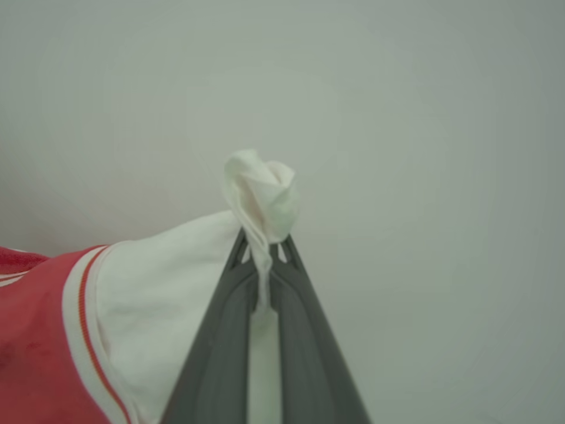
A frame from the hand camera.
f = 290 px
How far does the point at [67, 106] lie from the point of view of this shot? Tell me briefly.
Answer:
24.3cm, roughly.
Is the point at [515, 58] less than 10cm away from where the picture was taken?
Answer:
No
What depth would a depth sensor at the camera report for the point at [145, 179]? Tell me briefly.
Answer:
26.6cm or so.
